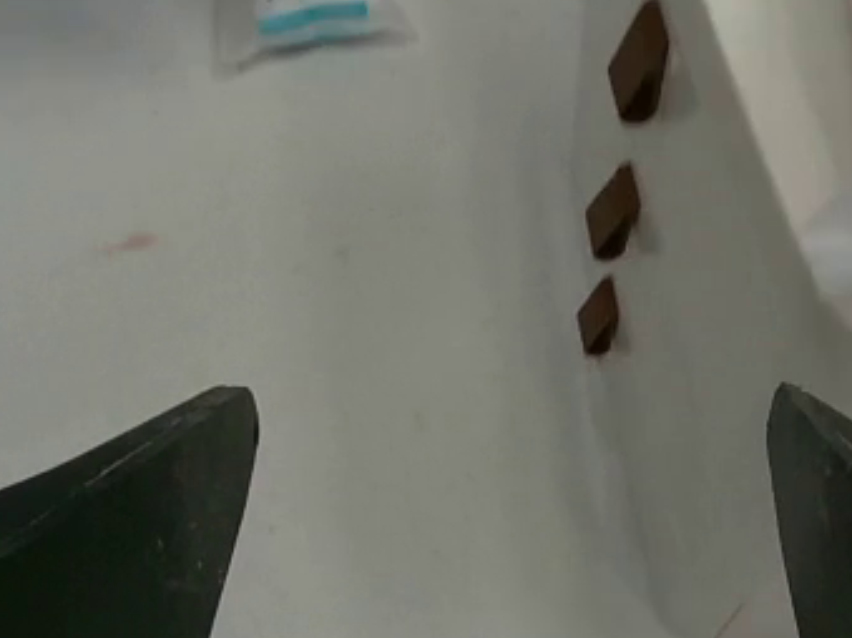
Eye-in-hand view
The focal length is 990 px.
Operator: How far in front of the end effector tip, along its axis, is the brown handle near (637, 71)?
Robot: 15.7 centimeters in the pointing direction.
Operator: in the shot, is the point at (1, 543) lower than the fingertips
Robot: Yes.
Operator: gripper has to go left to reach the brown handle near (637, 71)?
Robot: no
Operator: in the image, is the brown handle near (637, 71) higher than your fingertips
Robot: Yes.
